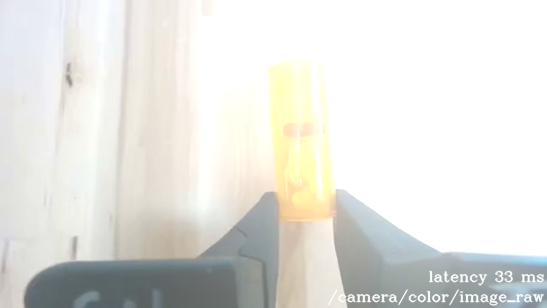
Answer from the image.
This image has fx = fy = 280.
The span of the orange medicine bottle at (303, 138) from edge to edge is 0.021 m.
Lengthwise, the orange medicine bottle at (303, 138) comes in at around 0.064 m.
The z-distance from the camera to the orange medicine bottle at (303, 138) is 0.096 m.
